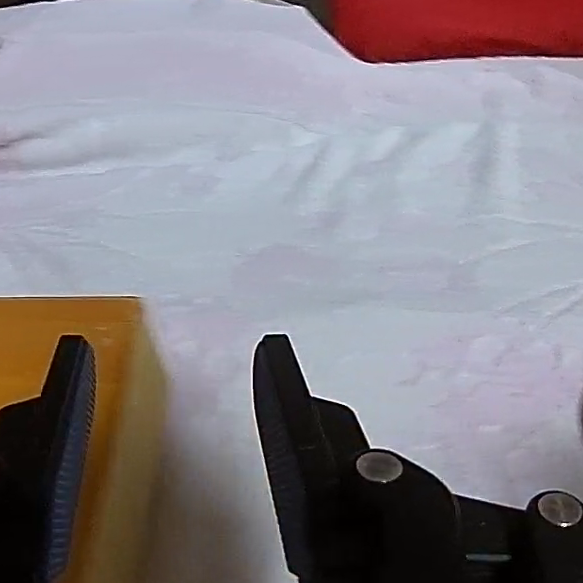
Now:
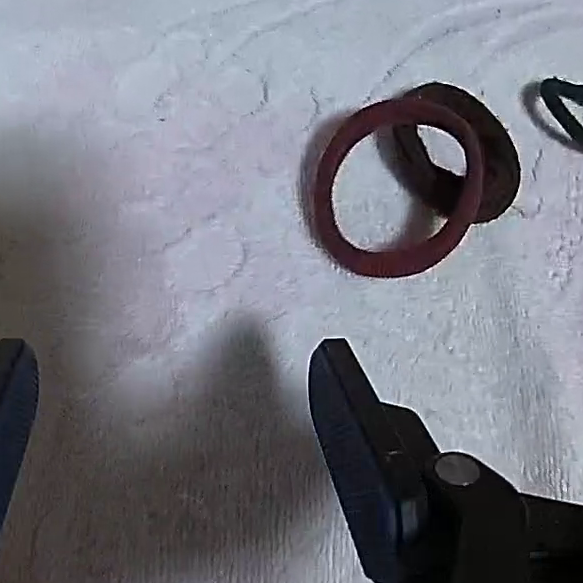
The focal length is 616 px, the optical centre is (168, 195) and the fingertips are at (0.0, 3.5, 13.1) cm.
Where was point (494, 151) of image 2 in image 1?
out of view
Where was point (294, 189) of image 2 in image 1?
[577, 417]
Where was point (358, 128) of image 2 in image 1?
out of view
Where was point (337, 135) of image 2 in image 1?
out of view
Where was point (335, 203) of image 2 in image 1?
out of view
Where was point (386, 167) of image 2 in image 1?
out of view
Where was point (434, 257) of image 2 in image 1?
out of view
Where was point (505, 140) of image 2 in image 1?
out of view
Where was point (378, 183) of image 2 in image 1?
out of view
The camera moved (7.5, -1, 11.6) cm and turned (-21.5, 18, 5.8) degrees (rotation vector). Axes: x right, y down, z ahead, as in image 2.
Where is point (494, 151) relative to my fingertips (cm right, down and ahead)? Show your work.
Same point in image 1: out of view, so can't triangulate
Depth by eye ≈ 17.7 cm
Right of the camera ≈ 10.4 cm
Down from the camera ≈ -1.4 cm
From the fingertips = (right, down, depth) - fingertips = (10.4, -1.4, 17.7) - (0.0, 3.5, 13.1) = (10.4, -4.9, 4.6) cm
If I closed now, would that point be between the fingertips? no
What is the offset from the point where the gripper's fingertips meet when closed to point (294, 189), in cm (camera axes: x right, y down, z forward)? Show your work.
Same point in image 1: (577, 417)
Lens distortion: too large to triangulate
Depth by eye ≈ 17.7 cm
Right of the camera = (x - centre x) × depth / focal length = (294 - 168) × 17.7 / 616 = 3.6 cm
Down from the camera = (y - centre y) × depth / focal length = (189 - 195) × 17.7 / 616 = -0.2 cm
From the fingertips = (right, down, depth) - fingertips = (3.6, -0.2, 17.7) - (0.0, 3.5, 13.1) = (3.6, -3.7, 4.6) cm
If I closed now, would that point be between the fingertips? no
